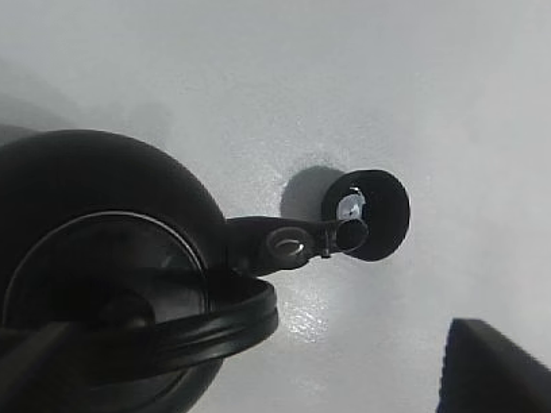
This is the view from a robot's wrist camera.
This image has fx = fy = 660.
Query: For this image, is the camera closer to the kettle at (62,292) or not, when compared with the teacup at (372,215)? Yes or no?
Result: yes
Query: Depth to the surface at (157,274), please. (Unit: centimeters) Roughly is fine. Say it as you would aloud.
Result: twenty-three centimetres
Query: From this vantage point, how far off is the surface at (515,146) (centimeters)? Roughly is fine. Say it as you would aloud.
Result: forty-three centimetres
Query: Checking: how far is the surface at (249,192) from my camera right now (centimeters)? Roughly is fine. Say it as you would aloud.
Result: thirty-five centimetres
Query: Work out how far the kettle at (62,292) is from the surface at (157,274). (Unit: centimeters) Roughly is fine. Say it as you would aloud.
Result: three centimetres
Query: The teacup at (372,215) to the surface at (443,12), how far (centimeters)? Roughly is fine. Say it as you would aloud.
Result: fourteen centimetres
